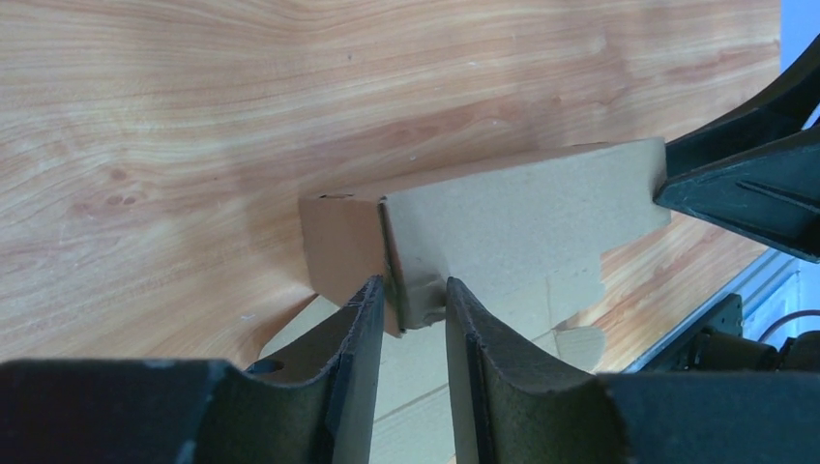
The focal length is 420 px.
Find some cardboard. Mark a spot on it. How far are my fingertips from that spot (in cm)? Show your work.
Where the fingertips would meet: at (413, 285), depth ≈ 14.9 cm
Cardboard: at (508, 222), depth ≈ 16.4 cm
Forward = object depth − fingertip depth = 16.4 − 14.9 = 1.5 cm
Right of the fingertips ≈ 3.7 cm
Down from the fingertips ≈ -2.3 cm
Total distance = √(forward² + right² + down²) = √(1.5² + 3.7² + (-2.3)²) = 4.6 cm
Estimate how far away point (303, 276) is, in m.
0.22
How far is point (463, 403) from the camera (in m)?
0.09
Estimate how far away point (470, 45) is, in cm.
26.2
